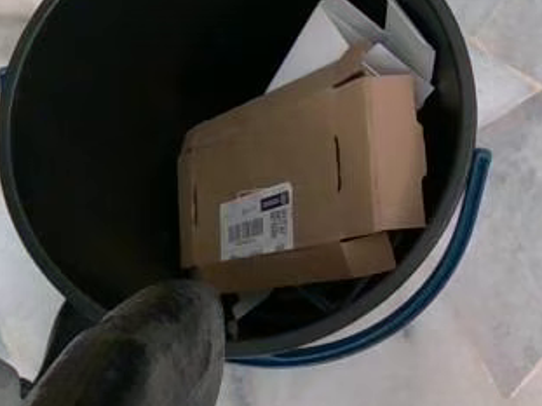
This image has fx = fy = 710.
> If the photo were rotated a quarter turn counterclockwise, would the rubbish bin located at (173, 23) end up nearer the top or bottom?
bottom
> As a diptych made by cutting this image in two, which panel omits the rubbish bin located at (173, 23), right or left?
right
